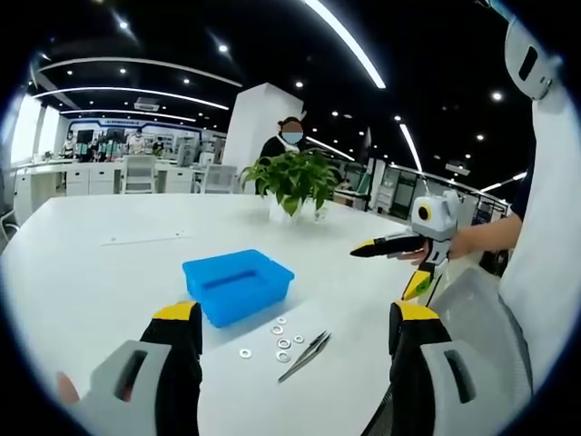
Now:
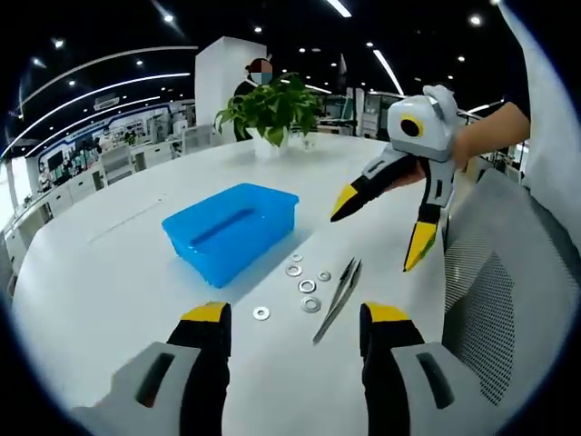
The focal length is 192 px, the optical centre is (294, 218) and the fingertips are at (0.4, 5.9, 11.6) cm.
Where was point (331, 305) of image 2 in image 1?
[297, 361]
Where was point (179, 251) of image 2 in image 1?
[190, 289]
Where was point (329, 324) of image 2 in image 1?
[292, 372]
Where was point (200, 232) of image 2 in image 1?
[211, 278]
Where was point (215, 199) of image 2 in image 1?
[228, 257]
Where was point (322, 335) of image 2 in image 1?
[286, 378]
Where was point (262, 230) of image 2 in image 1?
[259, 292]
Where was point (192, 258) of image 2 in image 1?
[201, 299]
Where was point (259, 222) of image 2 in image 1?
[258, 285]
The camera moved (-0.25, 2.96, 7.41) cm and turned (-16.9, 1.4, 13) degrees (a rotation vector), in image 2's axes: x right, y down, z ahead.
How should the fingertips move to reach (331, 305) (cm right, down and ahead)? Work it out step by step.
Same point in image 1: (297, 361)
Lens distortion: too large to triangulate
Estimated depth ≈ 17.8 cm
Right of the camera ≈ 3.8 cm
Down from the camera ≈ 8.8 cm
Offset = (right, down, depth) − fingertips = (3.8, 8.8, 17.8) − (0.4, 5.9, 11.6) = (3.4, 2.9, 6.2) cm
Is that point where the fingertips would close? no
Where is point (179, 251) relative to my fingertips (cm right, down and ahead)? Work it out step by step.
Same point in image 1: (190, 289)
Lens distortion: too large to triangulate
Estimated depth ≈ 21.5 cm
Right of the camera ≈ -15.0 cm
Down from the camera ≈ 4.3 cm
Offset = (right, down, depth) − fingertips = (-15.0, 4.3, 21.5) − (0.4, 5.9, 11.6) = (-15.4, -1.6, 9.9) cm
Is that point where the fingertips would close? no
